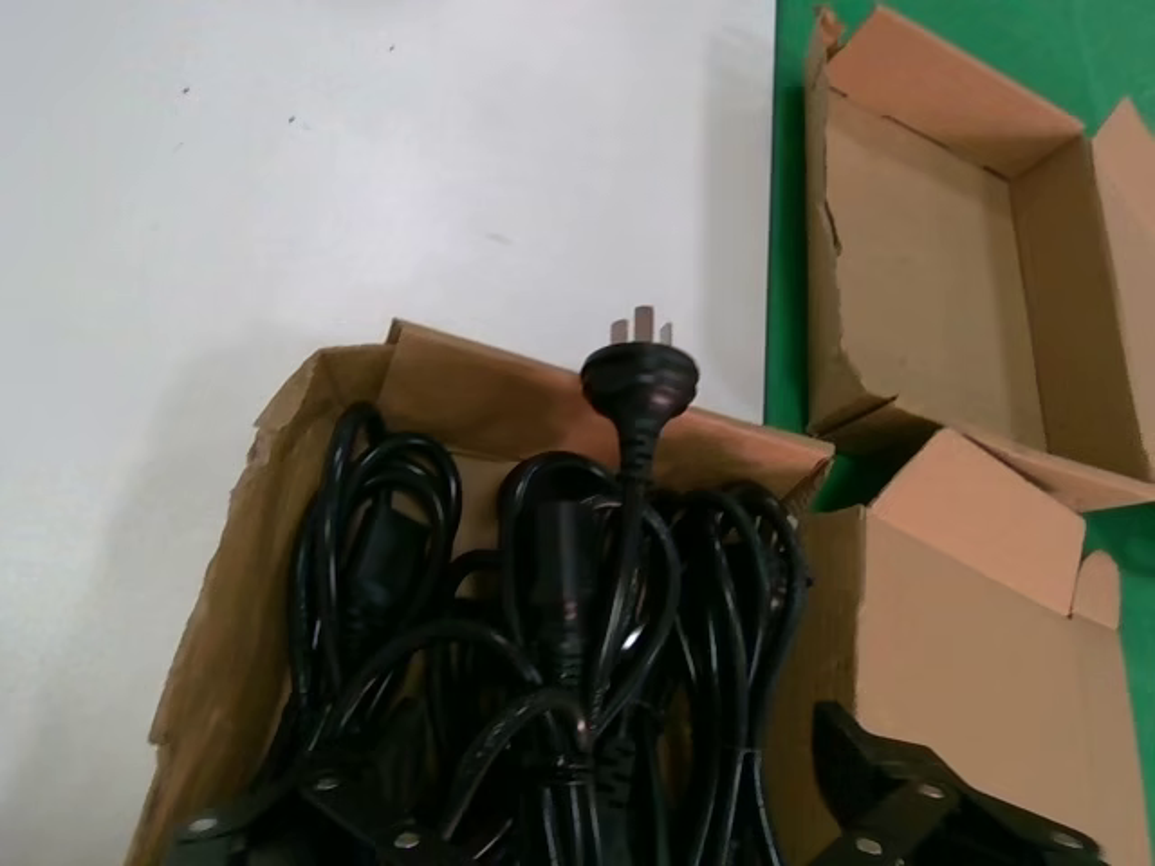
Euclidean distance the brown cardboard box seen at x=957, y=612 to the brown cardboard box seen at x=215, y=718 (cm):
28.5
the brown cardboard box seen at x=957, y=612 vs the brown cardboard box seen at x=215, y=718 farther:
brown cardboard box seen at x=957, y=612
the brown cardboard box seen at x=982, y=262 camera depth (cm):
43.9
